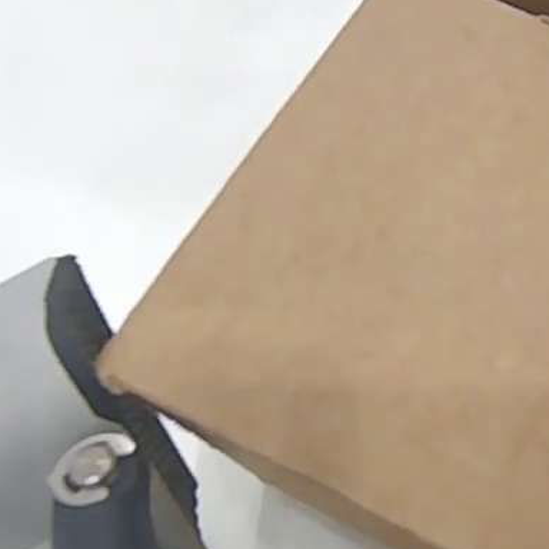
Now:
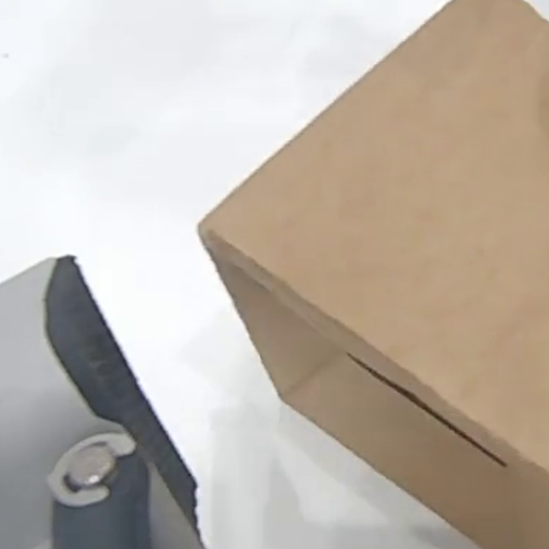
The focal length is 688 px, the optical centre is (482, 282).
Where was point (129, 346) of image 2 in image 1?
hidden
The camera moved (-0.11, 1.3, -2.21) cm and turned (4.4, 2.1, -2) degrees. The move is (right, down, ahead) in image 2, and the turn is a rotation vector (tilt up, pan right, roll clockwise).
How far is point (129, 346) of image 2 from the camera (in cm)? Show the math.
Match in image 1: hidden, so can't triangulate
Estimated depth ~ 17.9 cm
